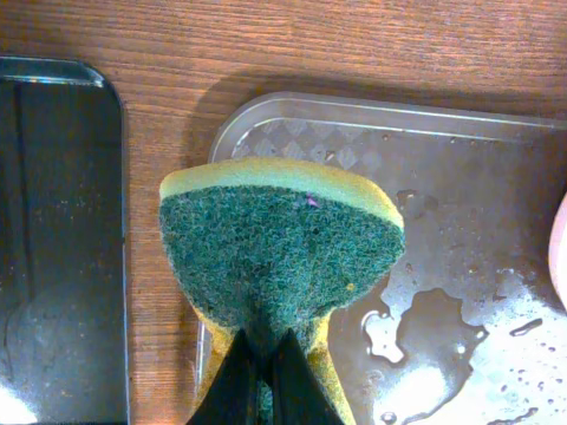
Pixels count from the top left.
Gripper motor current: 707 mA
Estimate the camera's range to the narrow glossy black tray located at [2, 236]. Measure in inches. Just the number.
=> 9.2
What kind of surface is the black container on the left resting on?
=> A brown wooden surface
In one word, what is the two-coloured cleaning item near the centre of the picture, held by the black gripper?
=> Sponge
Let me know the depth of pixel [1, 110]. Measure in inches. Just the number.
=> 8.6
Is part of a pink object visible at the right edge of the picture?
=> Yes, part of one is.
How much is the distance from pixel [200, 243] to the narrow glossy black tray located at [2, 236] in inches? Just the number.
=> 8.6
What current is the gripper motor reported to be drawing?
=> The gripper motor is drawing 707 mA.
